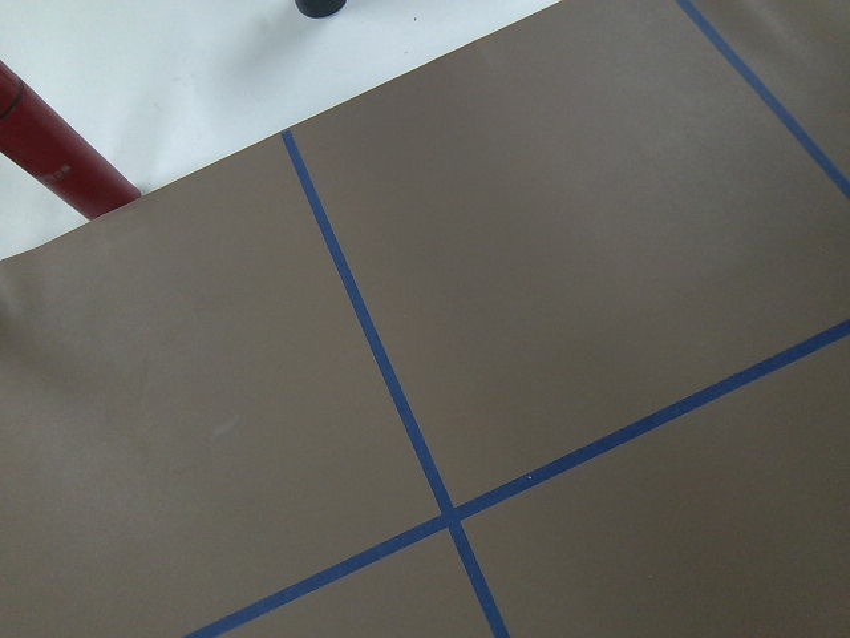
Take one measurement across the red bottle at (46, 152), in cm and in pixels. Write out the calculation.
Physical size ≈ 5.5 cm
Edge pixels: (28, 173), (71, 127)
Size in pixels = √((71 - 28)² + (173 - 127)²) = 63 px
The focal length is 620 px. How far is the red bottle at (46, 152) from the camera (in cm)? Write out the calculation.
Depth = focal length · physical size / size in pixels = 620 · 5.5 / 63 = 54.1 cm
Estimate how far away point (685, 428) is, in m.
0.45
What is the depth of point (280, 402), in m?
0.51
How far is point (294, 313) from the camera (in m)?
0.53
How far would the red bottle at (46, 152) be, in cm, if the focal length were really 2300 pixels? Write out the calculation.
Depth = focal length · physical size / size in pixels = 2300 · 5.5 / 63 = 200.8 cm
